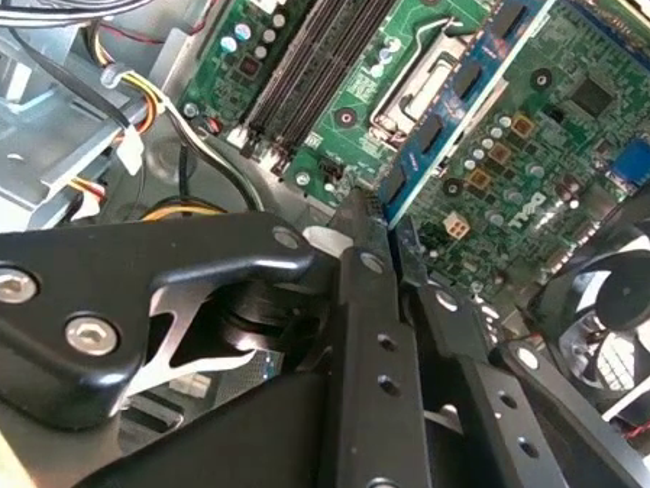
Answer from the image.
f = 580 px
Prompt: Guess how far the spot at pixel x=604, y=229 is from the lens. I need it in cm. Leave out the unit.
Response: 29.0

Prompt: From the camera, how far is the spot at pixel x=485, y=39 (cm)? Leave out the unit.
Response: 15.4

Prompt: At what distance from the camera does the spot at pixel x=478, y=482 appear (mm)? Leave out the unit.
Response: 82

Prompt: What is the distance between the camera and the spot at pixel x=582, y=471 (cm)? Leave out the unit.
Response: 9.9

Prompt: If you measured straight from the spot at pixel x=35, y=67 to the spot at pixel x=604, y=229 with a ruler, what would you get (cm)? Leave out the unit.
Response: 27.8

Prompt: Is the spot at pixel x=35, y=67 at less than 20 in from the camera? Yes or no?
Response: yes

